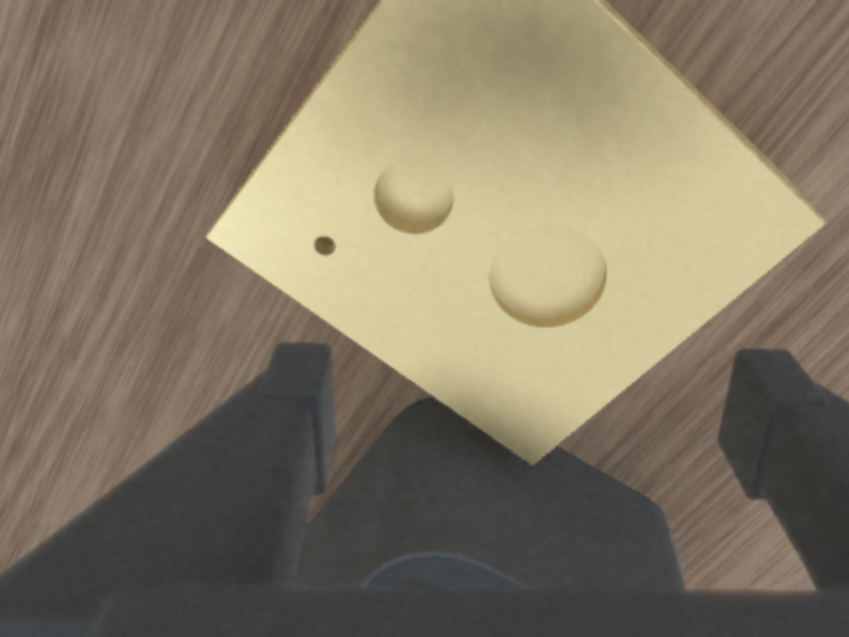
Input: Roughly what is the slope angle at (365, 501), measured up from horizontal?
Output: 90 degrees
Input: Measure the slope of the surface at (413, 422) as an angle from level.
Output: 90 degrees
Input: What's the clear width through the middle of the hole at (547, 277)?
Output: 1 in
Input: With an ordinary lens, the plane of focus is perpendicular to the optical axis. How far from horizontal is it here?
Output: 31 degrees
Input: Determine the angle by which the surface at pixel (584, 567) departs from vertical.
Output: 0 degrees
